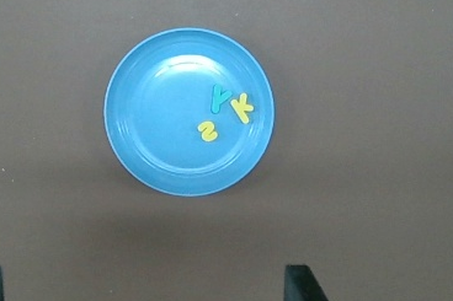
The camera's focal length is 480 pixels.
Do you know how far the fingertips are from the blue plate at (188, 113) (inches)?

Estimated at 16.2 inches.

